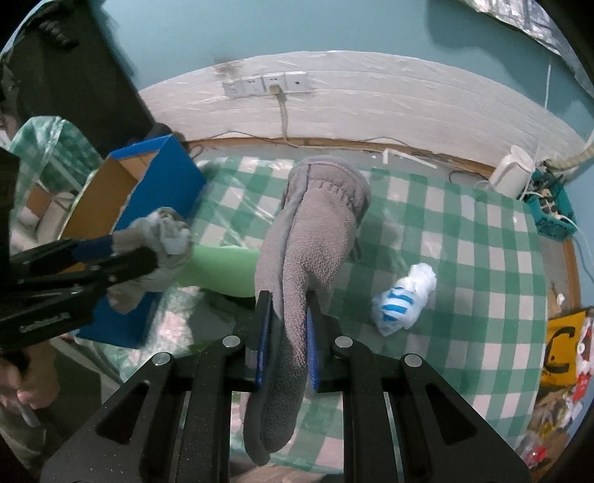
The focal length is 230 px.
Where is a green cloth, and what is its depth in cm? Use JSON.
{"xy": [219, 271], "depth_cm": 20.5}
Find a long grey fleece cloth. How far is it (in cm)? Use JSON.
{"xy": [316, 238], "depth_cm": 13.2}
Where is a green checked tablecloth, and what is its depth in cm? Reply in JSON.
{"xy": [464, 238], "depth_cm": 25.4}
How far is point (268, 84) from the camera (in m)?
0.695
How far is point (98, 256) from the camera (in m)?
0.143
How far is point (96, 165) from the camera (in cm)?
57.2
